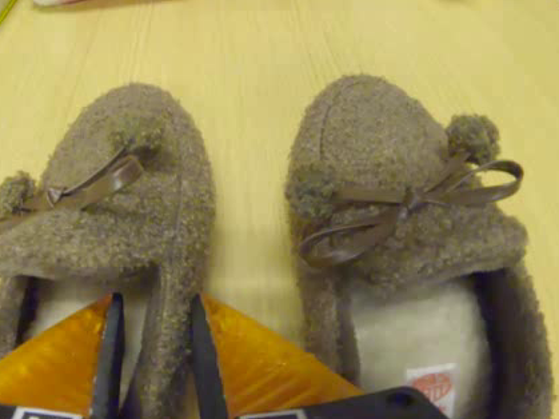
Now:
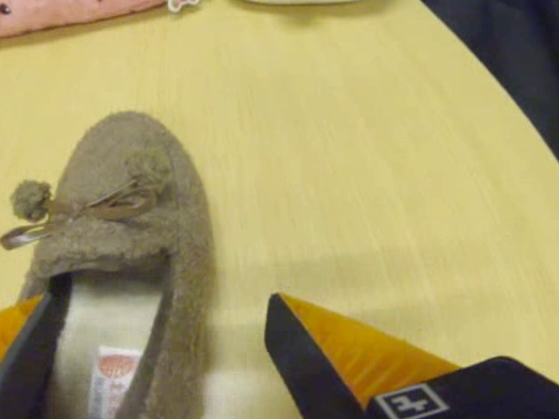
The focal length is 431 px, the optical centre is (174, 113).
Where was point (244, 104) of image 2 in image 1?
[432, 77]
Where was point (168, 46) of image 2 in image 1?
[314, 12]
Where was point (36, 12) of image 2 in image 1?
out of view
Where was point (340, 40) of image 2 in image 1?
[489, 18]
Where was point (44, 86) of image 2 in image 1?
[188, 49]
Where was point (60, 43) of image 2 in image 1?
[187, 3]
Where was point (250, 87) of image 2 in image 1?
[429, 59]
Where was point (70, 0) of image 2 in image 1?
out of view
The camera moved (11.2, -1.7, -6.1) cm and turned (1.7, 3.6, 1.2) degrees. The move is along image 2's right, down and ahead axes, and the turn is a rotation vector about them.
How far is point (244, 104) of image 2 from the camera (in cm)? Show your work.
Match in image 1: (432, 77)
Lens distortion: too large to triangulate
Estimated depth ≈ 34.2 cm
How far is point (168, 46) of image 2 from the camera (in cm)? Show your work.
Match in image 1: (314, 12)
Lens distortion: too large to triangulate
Estimated depth ≈ 42.7 cm
